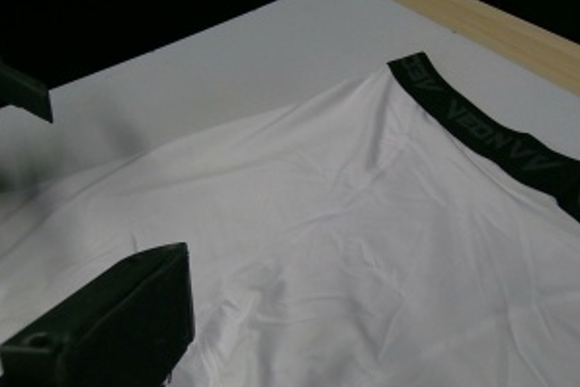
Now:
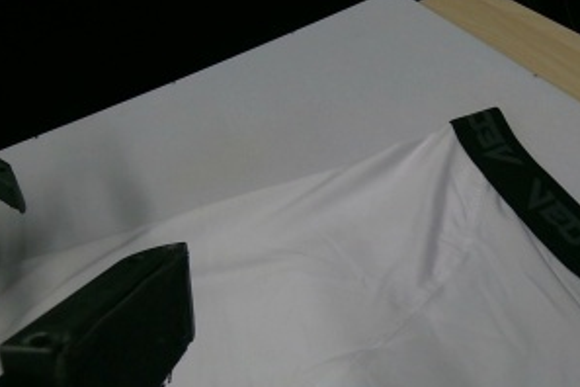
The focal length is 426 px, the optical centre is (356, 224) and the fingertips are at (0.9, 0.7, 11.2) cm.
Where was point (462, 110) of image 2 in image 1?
[396, 55]
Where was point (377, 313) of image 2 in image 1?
[335, 191]
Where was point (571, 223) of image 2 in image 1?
[478, 125]
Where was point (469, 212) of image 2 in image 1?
[403, 123]
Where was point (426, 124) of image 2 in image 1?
[368, 68]
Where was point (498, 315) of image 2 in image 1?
[426, 185]
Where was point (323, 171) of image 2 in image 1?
[287, 104]
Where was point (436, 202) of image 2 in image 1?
[377, 119]
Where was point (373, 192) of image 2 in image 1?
[328, 116]
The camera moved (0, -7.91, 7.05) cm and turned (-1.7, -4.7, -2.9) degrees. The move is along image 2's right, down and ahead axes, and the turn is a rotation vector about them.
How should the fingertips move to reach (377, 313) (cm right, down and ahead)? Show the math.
Same point in image 1: (335, 191)
Lens distortion: small
Without the rotation = (335, 191) rotated by (1.7, 4.7, 2.9) degrees = (372, 178)
Shift in y = 178 - 313 = -135 px
Pixels from centre = 178 - 224 = -46 px
Depth = (focal length × move down - pixels from centre × move ahead) / shift = (426 × (-7.91) - (-46) × 7.05) / (-135) = (-3369.66 - (-324.3)) / (-135) = -3045.36 / (-135) = 22.6 cm
Right of the camera = (x - centre x) × depth / focal length = (377 - 356) × 22.6 / 426 = 1.1 cm
Down from the camera = (y - centre y) × depth / focal length = (313 - 224) × 22.6 / 426 = 4.7 cm
Offset = (right, down, depth) - fingertips = (1.1, 4.7, 22.6) - (0.9, 0.7, 11.2) = (0.2, 4.0, 11.4) cm
Would closing now pinch that exact spot? no
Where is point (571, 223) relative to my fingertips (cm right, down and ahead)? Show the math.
Same point in image 1: (478, 125)
Lens distortion: small
Without the rotation = (478, 125) rotated by (1.7, 4.7, 2.9) degrees = (523, 116)
Shift in y = 116 - 223 = -107 px
Pixels from centre = 116 - 224 = -108 px
Depth = (focal length × move down - pixels from centre × move ahead) / shift = (426 × (-7.91) - (-108) × 7.05) / (-107) = (-3369.66 - (-761.4)) / (-107) = -2608.26 / (-107) = 24.4 cm
Right of the camera = (x - centre x) × depth / focal length = (571 - 356) × 24.4 / 426 = 12.3 cm
Down from the camera = (y - centre y) × depth / focal length = (223 - 224) × 24.4 / 426 = -0.1 cm
Offset = (right, down, depth) - fingertips = (12.3, -0.1, 24.4) - (0.9, 0.7, 11.2) = (11.4, -0.8, 13.2) cm
Would closing now pinch that exact spot? no
